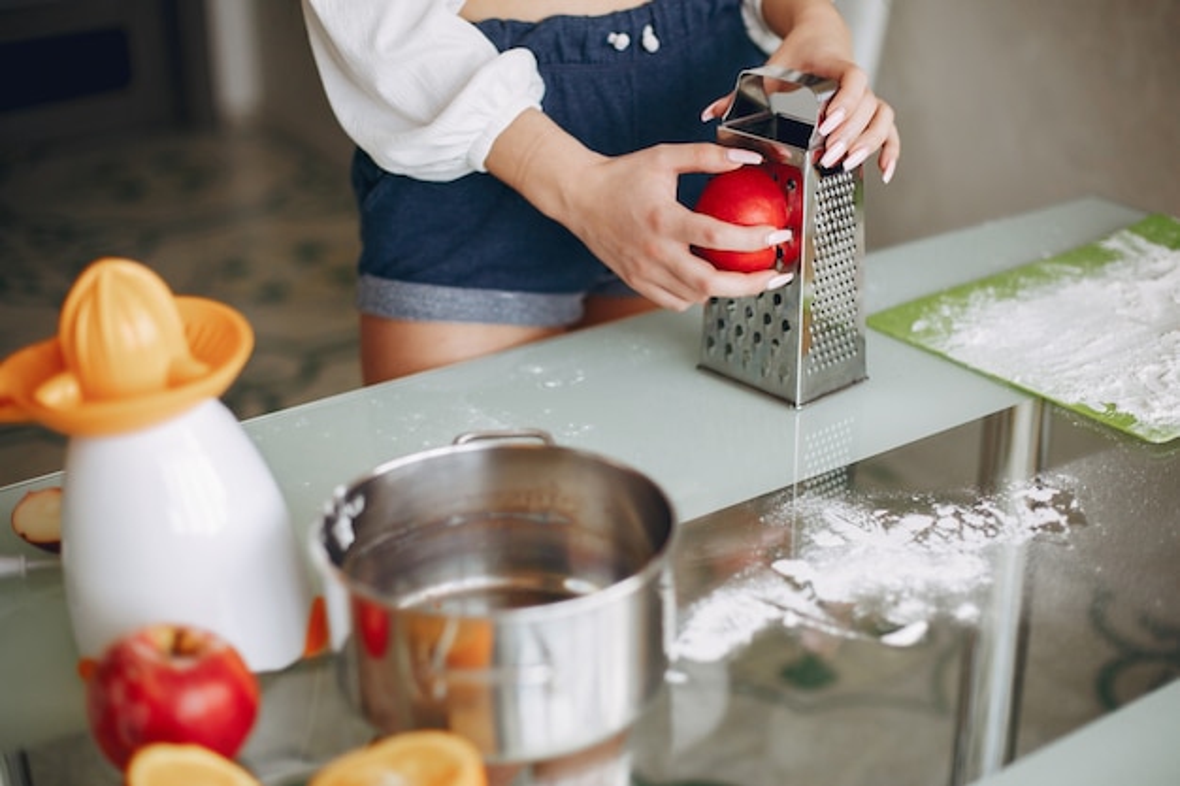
Determine the physical width of the metal box grater. Measure in centimetres. Reply in plain English.
Looks like 10.0 centimeters.

Which is bigger, really: the metal box grater or the red apple at (170, 692)? Reply in plain English.
The metal box grater.

The stainless steel pot — how wide is it in reality, in centimetres? Reply in plain English.
17.5 centimeters wide.

The metal box grater or the red apple at (170, 692), farther from camera? Reply in plain English.
My answer is the metal box grater.

